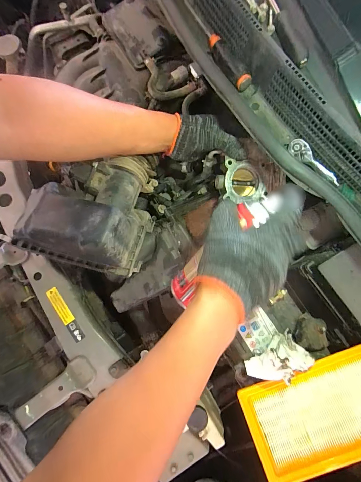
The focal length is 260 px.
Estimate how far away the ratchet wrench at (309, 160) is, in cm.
36.6
